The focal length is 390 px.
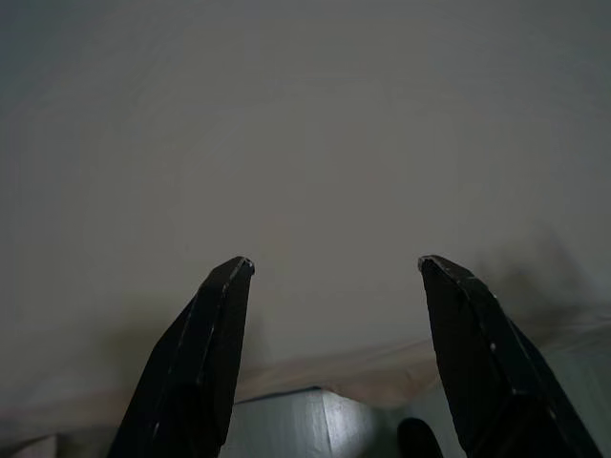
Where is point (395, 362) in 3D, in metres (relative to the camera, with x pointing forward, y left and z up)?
(0.316, -0.069, -0.109)

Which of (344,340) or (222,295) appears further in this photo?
(344,340)

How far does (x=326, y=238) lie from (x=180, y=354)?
26.5 cm

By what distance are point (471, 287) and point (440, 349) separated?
0.020m

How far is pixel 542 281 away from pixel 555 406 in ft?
1.080

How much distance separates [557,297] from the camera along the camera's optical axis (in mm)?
343

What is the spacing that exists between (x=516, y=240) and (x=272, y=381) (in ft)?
0.817

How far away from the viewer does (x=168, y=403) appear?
0.063 metres

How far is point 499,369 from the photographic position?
6.9 centimetres

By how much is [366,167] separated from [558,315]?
21.6 centimetres

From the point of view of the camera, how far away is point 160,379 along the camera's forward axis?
66 mm

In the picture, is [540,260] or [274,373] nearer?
[274,373]

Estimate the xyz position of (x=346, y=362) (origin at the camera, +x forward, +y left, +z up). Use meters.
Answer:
(0.304, -0.028, -0.105)

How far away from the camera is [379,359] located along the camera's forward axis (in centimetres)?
31.0

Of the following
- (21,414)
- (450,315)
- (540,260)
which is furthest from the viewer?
(540,260)

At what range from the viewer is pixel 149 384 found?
0.218 ft

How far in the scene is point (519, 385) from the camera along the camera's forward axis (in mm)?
66

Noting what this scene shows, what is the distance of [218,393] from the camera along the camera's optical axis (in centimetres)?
7.7

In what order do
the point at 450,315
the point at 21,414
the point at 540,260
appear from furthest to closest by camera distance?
the point at 540,260, the point at 21,414, the point at 450,315

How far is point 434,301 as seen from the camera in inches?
3.98

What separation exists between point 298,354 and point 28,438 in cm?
18.8

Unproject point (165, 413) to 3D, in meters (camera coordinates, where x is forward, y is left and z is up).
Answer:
(0.062, 0.023, -0.030)

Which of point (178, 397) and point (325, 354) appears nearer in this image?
point (178, 397)
